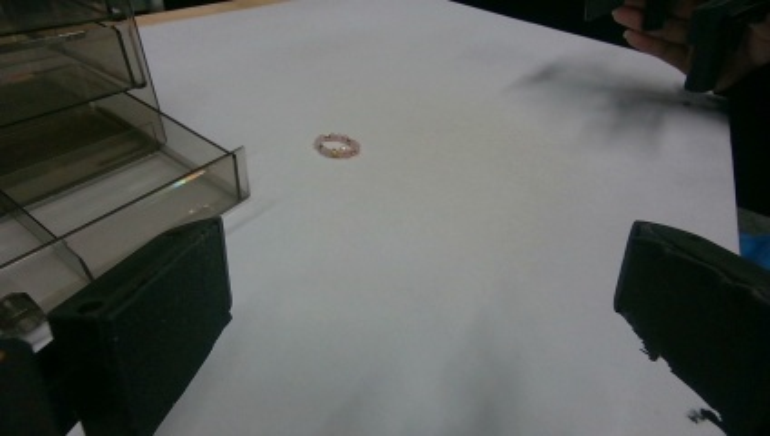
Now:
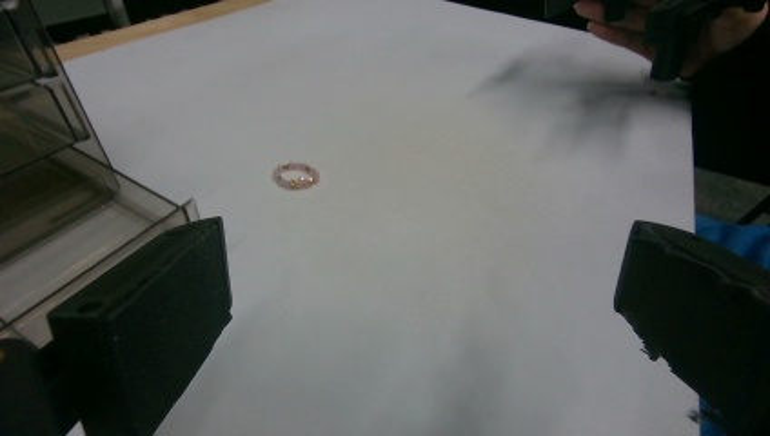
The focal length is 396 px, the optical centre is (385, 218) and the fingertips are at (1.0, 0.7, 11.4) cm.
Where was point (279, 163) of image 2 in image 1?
[321, 133]
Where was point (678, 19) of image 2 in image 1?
[722, 20]
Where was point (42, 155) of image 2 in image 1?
[94, 97]
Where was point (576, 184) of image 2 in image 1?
[610, 177]
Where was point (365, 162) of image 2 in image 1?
[403, 140]
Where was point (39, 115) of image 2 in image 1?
[99, 60]
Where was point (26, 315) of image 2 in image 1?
[75, 233]
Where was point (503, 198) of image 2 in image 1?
[537, 184]
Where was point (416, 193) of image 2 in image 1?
[452, 172]
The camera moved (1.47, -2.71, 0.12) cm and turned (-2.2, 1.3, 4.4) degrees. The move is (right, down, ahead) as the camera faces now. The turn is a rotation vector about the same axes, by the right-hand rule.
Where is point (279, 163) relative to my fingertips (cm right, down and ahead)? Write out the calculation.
Same point in image 1: (321, 133)
Lens distortion: small
Corrected for the turn = (321, 133) rotated by (2.2, -1.3, -4.4) degrees = (304, 122)
Shift in y = 122 − 163 = -41 px
Pixels from centre = 122 − 218 = -96 px
Depth = (focal length × move down − pixels from centre × move ahead) / shift = (396 × (-2.71) − (-96) × 0.12) / (-41) = (-1073.16 − (-11.52)) / (-41) = -1061.64 / (-41) = 25.9 cm
Right of the camera = (x − centre x) × depth / focal length = (279 − 385) × 25.9 / 396 = -6.9 cm
Down from the camera = (y − centre y) × depth / focal length = (163 − 218) × 25.9 / 396 = -3.6 cm
Offset = (right, down, depth) − fingertips = (-6.9, -3.6, 25.9) − (1.0, 0.7, 11.4) = (-7.9, -4.3, 14.5) cm
Between the fingers? no
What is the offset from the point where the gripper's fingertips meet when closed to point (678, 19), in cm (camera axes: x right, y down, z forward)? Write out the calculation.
Same point in image 1: (722, 20)
Lens distortion: small
Corrected for the turn = (722, 20) rotated by (2.2, -1.3, -4.4) degrees = (697, -21)
Shift in y = -21 − 19 = -40 px
Pixels from centre = -21 − 218 = -239 px
Depth = (focal length × move down − pixels from centre × move ahead) / shift = (396 × (-2.71) − (-239) × 0.12) / (-40) = (-1073.16 − (-28.68)) / (-40) = -1044.48 / (-40) = 26.1 cm
Right of the camera ≈ 19.6 cm
Down from the camera ≈ -13.4 cm
Offset = (right, down, depth) − fingertips = (19.6, -13.4, 26.1) − (1.0, 0.7, 11.4) = (18.6, -14.1, 14.7) cm
Between the fingers? no
